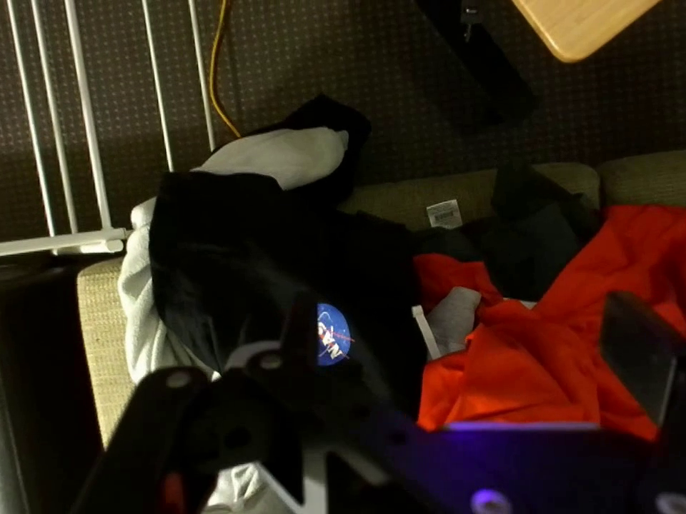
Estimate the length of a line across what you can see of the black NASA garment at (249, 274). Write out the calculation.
True span: about 29.0 cm
Edge pixels: (150, 252), (411, 312)
Apparent span = sqrt((411 - 150)^2 + (312 - 252)^2) = 268 px
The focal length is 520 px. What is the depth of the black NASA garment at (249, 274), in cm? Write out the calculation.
Depth = focal length * true span / apparent span = 520 * 29.0 / 268 = 56.3 cm
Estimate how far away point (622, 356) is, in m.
0.148
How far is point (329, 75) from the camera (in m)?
1.222
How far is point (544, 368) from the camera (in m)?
0.470
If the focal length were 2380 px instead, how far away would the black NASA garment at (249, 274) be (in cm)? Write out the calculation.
Depth = focal length * true span / apparent span = 2380 * 29.0 / 268 = 257.5 cm
